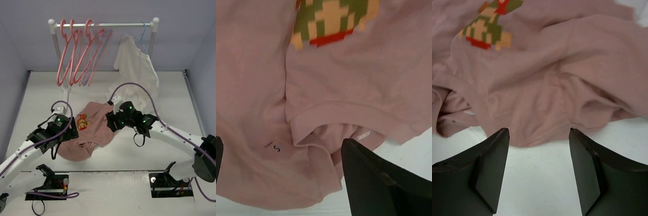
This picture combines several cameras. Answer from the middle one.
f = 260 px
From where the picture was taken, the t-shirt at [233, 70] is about 20.7 cm away.
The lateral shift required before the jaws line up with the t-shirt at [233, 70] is 4.1 cm to the left.
